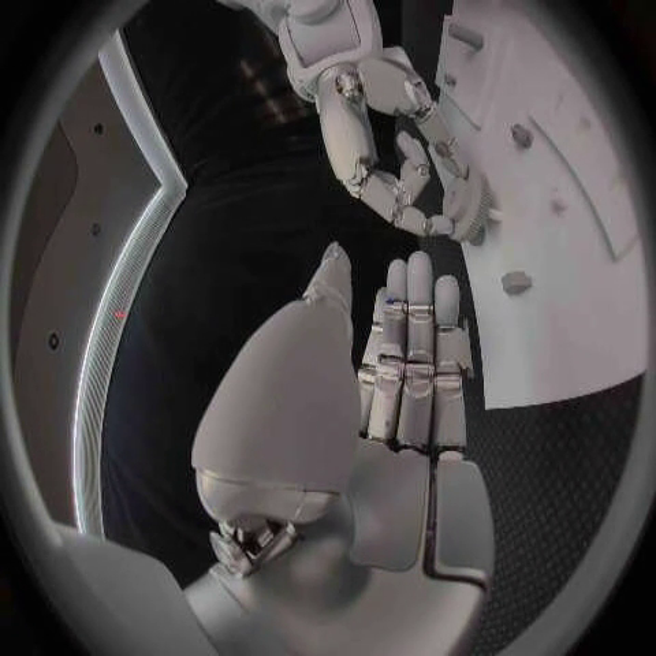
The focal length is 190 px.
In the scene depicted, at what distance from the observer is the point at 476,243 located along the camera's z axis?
0.18 meters

